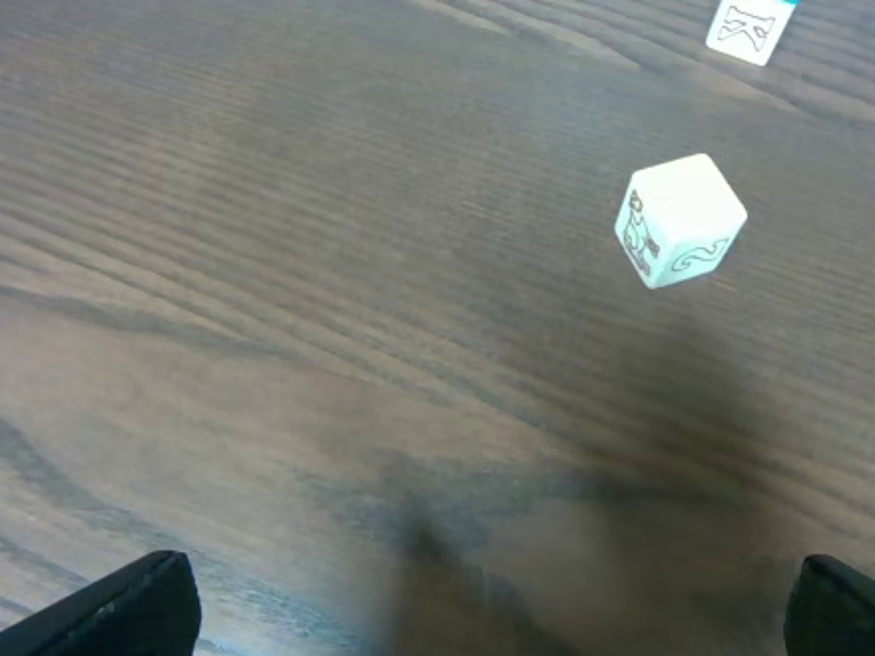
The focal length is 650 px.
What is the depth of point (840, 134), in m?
0.27
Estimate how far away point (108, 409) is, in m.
0.20
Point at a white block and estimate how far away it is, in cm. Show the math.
Position in the image: (684, 216)
Edge pixels: (625, 246), (732, 192)
Size in pixels = √((732 - 625)² + (246 - 192)²) = 120 px
Actual size ≈ 3.9 cm
Depth = focal length × actual size / size in pixels = 650 × 3.9 / 120 = 21.1 cm
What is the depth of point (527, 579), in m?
0.18
